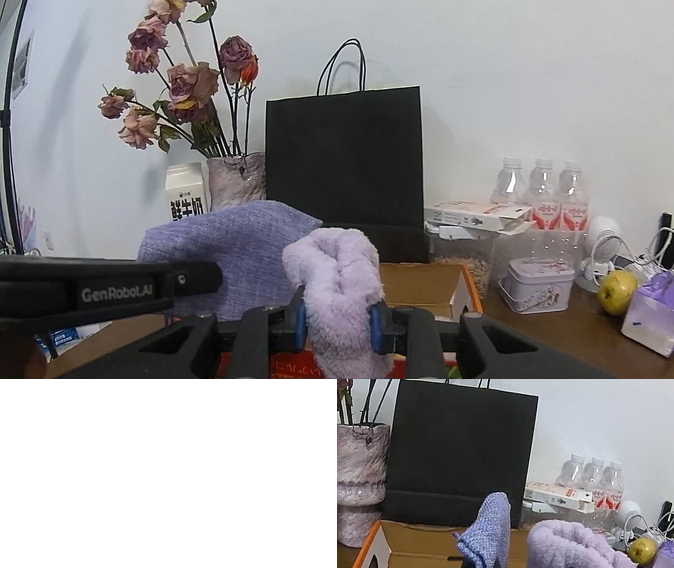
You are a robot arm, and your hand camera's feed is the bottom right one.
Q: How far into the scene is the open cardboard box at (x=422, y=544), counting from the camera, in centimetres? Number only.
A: 46.1
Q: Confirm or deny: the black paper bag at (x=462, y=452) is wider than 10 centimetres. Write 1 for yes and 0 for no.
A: 1
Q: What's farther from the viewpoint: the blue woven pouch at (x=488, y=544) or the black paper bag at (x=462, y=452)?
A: black paper bag
